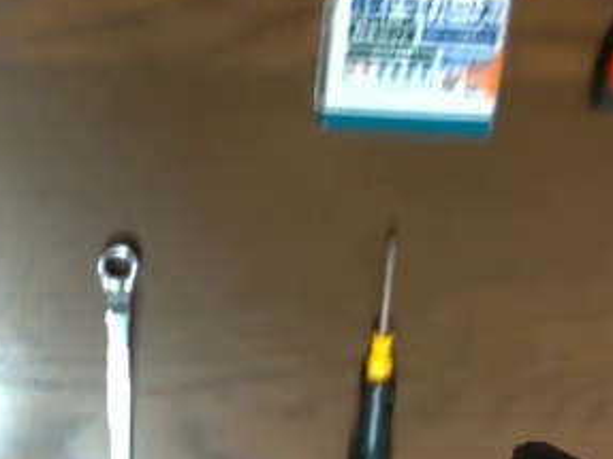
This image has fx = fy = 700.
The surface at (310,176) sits 34 centimeters from the camera.
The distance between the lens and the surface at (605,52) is 35 centimeters.
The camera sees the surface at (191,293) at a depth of 34 centimeters.
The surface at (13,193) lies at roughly 31 centimeters from the camera.
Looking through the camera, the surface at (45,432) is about 34 centimeters away.
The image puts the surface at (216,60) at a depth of 32 centimeters.
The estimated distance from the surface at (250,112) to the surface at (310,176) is 4 centimeters.
